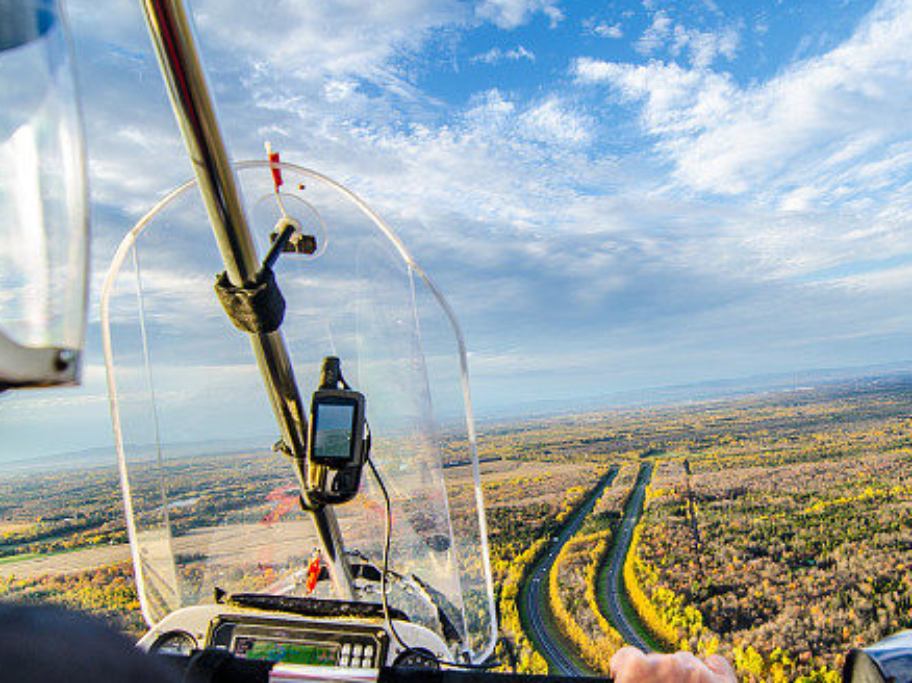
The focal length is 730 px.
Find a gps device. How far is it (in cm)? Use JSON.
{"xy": [336, 440], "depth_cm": 80.4}
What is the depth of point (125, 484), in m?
0.825
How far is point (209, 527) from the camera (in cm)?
89.4
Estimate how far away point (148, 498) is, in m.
0.840
